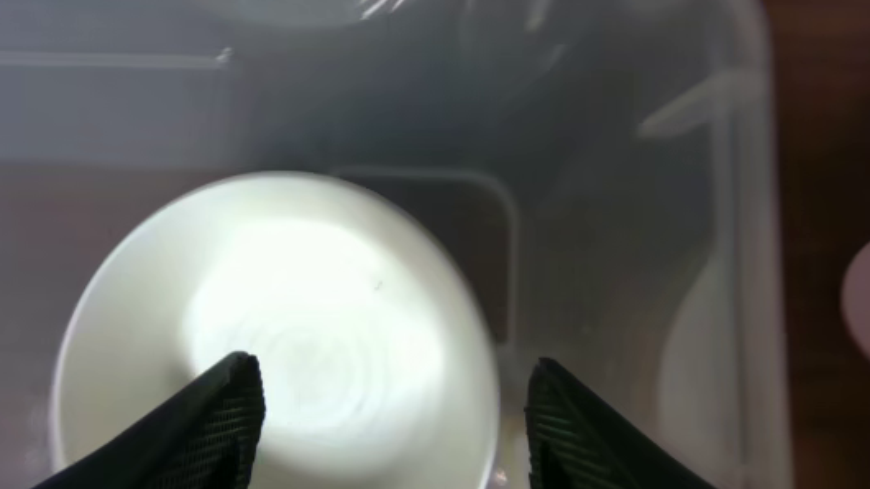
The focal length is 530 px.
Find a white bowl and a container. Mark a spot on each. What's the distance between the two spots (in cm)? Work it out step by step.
White bowl: at (332, 281), depth: about 19.2 cm
Container: at (123, 58), depth: about 23.5 cm
Offset across the image: about 13.4 cm
Depth offset = 23.5 - 19.2 = 4.3 cm
Straight-line distance = sqrt(offset across the image^2 + depth offset^2) = sqrt(13.4^2 + 4.3^2) = 14.1 cm
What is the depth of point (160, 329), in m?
0.171
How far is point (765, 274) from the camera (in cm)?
20.4
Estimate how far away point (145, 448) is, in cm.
6.3
